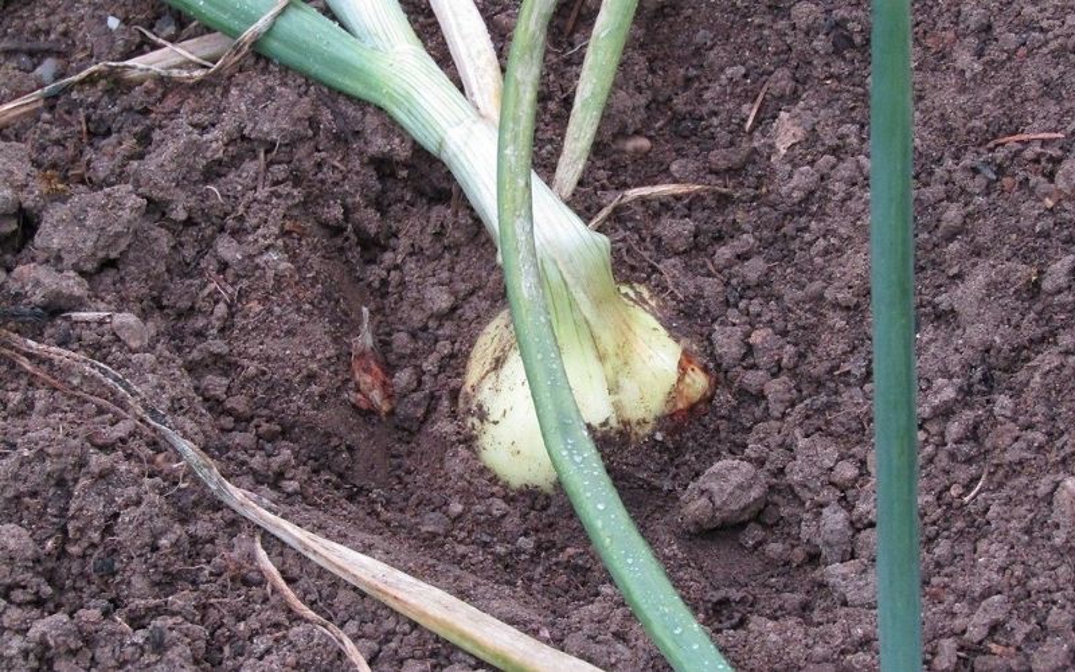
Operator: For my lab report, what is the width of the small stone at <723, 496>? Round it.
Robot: 2cm
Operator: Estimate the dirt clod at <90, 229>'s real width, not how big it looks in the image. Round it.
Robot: 2cm
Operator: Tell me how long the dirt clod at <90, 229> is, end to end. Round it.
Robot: 4cm
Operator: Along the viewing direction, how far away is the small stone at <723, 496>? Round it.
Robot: 58cm
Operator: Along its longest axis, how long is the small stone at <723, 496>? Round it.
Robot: 3cm
